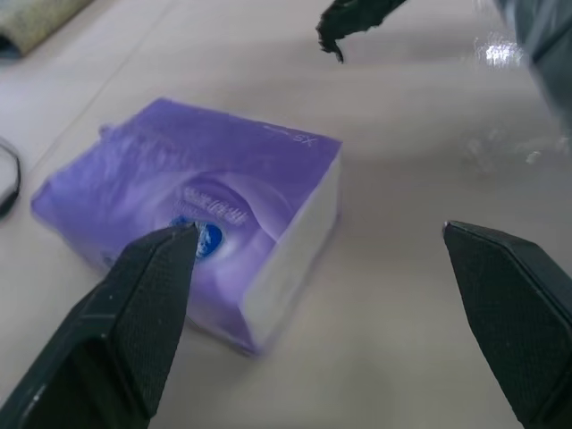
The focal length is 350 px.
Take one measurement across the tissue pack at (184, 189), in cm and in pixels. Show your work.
Actual size ≈ 13.2 cm
Opposite edges: (96, 143), (313, 258)
Apparent size = √((313 - 96)² + (258 - 143)²) = 246 px
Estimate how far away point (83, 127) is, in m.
0.29
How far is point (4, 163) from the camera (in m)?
0.27
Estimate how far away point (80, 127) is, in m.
0.29
